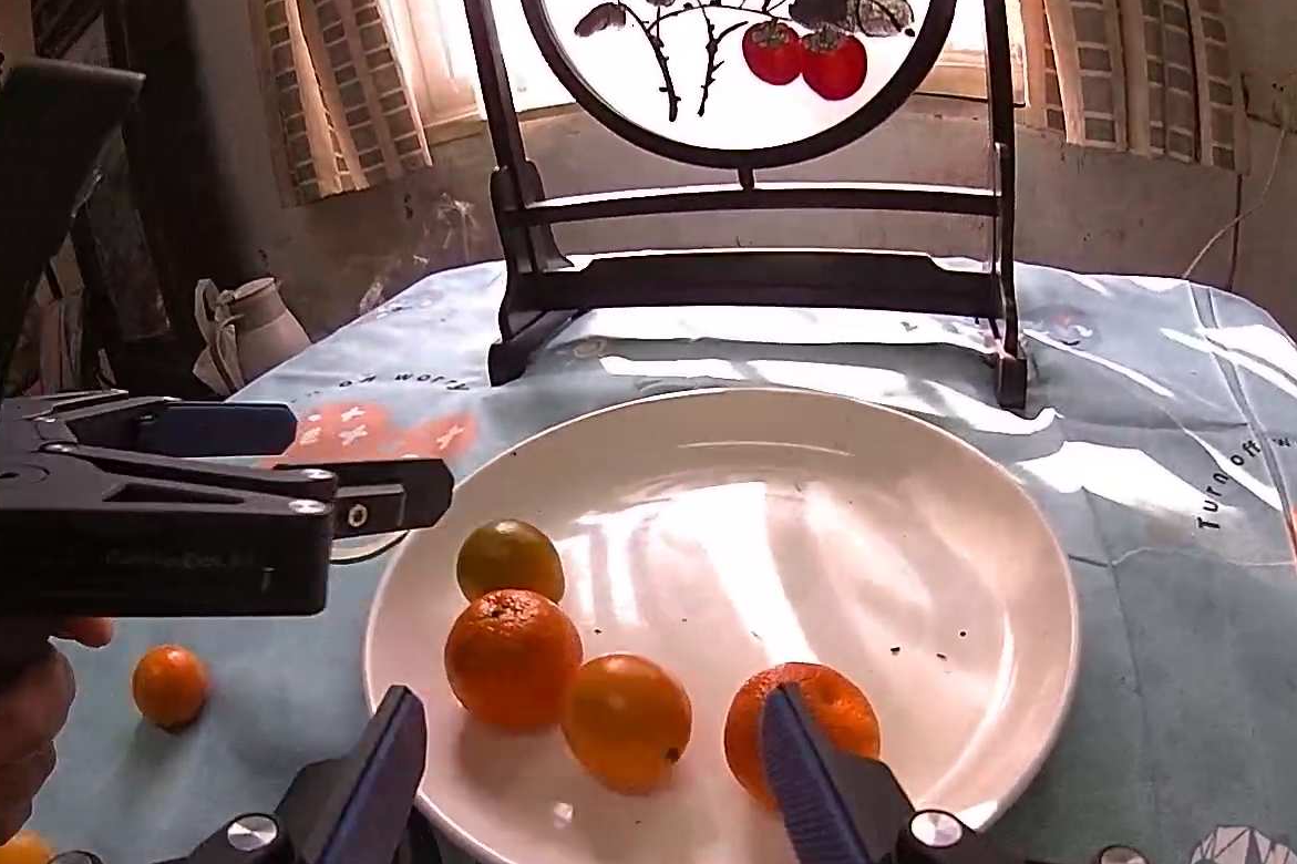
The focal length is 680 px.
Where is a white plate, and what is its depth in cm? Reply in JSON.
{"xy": [732, 534], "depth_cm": 28.6}
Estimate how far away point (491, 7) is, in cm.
38.0
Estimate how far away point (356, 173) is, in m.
1.026
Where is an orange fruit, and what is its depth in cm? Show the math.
Position in the image: (511, 659)
Opposite edges: (484, 722), (537, 592)
Apparent size = √((537 − 484)² + (722 − 592)²) = 140 px
Actual size ≈ 4.5 cm
Distance = focal length × actual size / apparent size = 680 × 4.5 / 140 = 21.9 cm
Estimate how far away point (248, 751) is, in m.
0.239
